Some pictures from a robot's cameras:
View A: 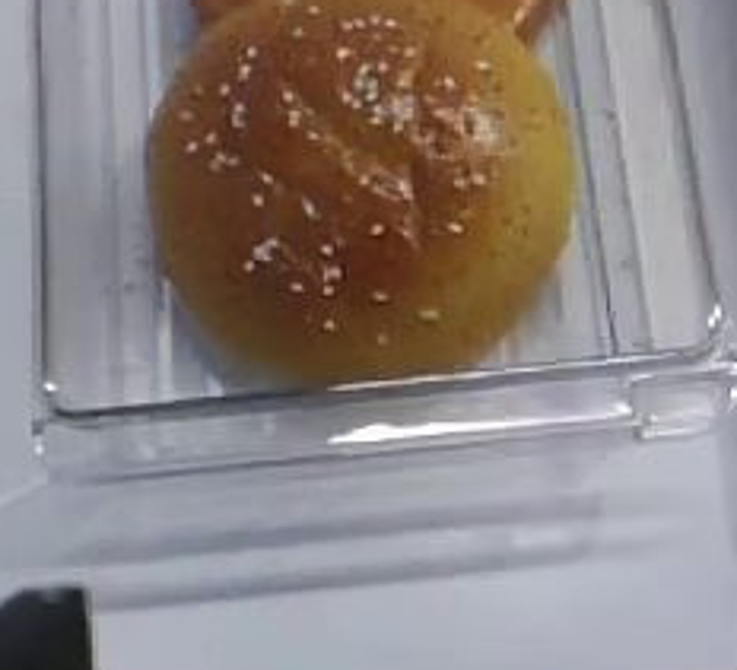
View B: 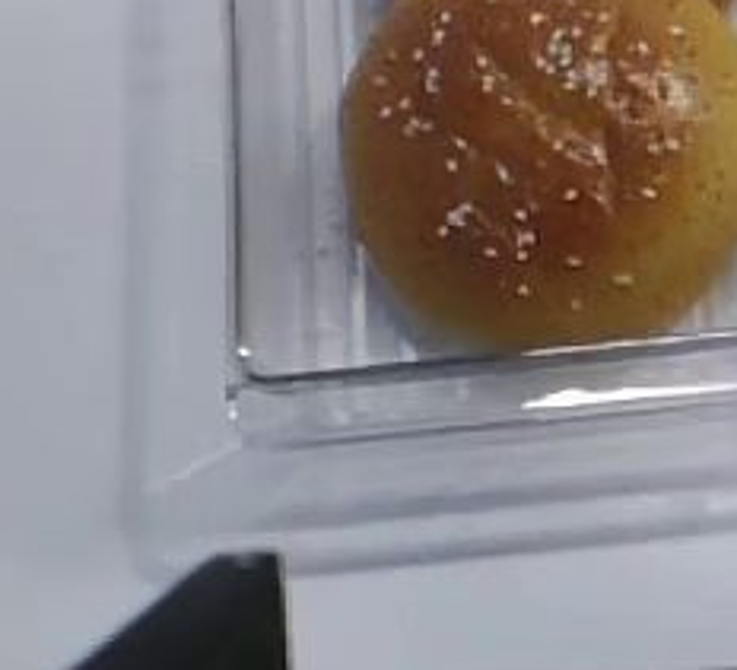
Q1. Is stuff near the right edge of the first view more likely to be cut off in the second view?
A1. Yes.

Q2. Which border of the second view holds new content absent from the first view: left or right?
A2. Left.

